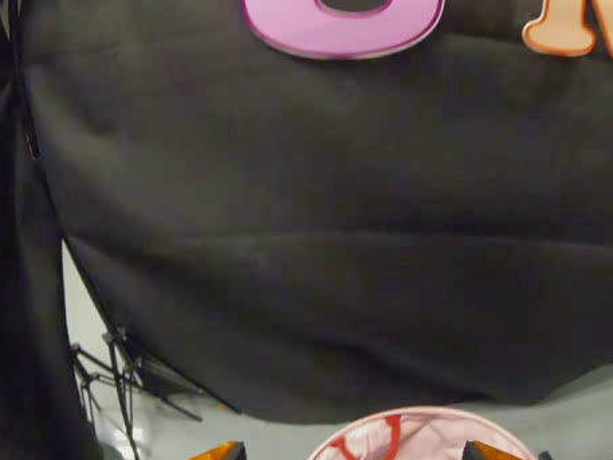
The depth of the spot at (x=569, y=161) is 51 cm.
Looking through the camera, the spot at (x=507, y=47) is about 44 cm away.
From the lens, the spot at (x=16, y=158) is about 57 cm away.
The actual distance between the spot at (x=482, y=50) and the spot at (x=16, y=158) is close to 69 cm.
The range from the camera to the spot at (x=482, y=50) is 45 cm.
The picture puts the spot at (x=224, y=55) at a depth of 50 cm.
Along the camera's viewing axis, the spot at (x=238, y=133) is 56 cm out.
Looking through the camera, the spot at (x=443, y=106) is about 50 cm away.
